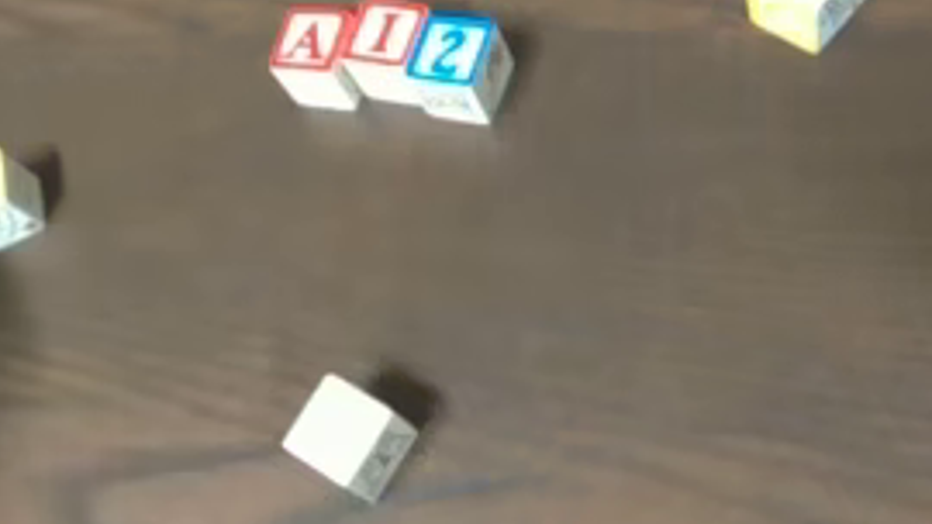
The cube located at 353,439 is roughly 3.7 centimeters across.
